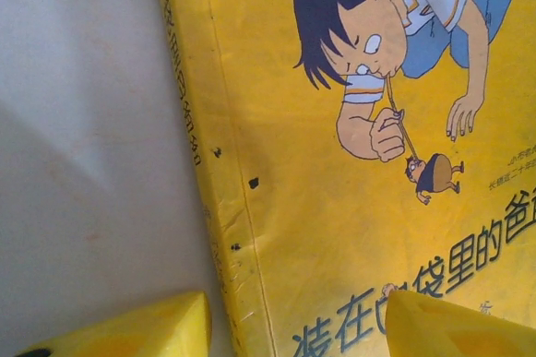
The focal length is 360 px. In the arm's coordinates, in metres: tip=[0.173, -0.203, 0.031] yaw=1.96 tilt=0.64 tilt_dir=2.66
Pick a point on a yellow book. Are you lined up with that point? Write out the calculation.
Yellow book: pixel (413, 172)
Where the gripper would land if lowered vertically: (289, 300)
Error right in the image ≈ 0.045 m
Error up in the image ≈ 0.032 m
Image right, in the arm's axes = (cos(yaw), sin(yaw)) = (cos(1.96), sin(1.96)) = (-0.379, 0.925)
Image up, in the arm's axes = (-sin(yaw), cos(yaw)) = (-0.925, -0.379)
Move = error right × image right + error up × image up = 0.045 × (-0.379, 0.925) + 0.032 × (-0.925, -0.379) = (-0.047, 0.029) m
Goal = tip + move = (0.173, -0.203) + (-0.047, 0.029) = (0.126, -0.174) m
Distance to move = √((-0.047)² + 0.029²) = 0.055 m
Lined up (within 0.02 m)? 0.055 ≥ 0.02, so no
